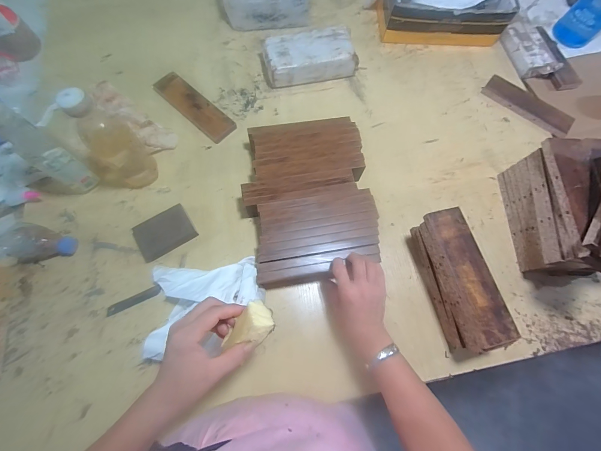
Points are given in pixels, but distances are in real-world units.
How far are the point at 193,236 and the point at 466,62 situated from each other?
78.8 cm

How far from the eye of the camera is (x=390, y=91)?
0.69 metres

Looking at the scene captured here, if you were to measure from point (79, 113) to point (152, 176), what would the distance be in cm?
17.4

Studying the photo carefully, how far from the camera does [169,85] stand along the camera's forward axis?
0.64 meters

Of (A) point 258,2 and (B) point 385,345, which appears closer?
(B) point 385,345

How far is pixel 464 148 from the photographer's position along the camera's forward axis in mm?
637

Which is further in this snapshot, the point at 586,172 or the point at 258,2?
the point at 258,2

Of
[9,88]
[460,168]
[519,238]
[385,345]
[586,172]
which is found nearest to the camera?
[385,345]

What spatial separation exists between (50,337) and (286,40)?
0.76m

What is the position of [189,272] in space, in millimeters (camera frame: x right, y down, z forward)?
(-202, 86, 502)

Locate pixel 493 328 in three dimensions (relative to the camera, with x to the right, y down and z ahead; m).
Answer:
(0.282, 0.150, 0.404)

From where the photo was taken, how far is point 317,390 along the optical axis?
1.566 ft

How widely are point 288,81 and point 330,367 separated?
0.61 meters

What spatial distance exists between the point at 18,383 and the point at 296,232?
52.1 centimetres

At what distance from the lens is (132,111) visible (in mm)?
605

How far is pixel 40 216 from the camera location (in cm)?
53.9

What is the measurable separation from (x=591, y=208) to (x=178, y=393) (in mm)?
648

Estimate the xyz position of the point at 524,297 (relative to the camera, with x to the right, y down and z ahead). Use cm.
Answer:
(42.6, 13.6, 52.7)

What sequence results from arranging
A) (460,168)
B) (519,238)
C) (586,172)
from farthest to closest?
(460,168) > (519,238) > (586,172)

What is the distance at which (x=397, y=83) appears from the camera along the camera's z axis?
69.6cm

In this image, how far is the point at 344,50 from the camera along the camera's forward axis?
62.8 centimetres

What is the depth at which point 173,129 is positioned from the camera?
0.62 metres

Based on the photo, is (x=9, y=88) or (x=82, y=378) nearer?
(x=82, y=378)
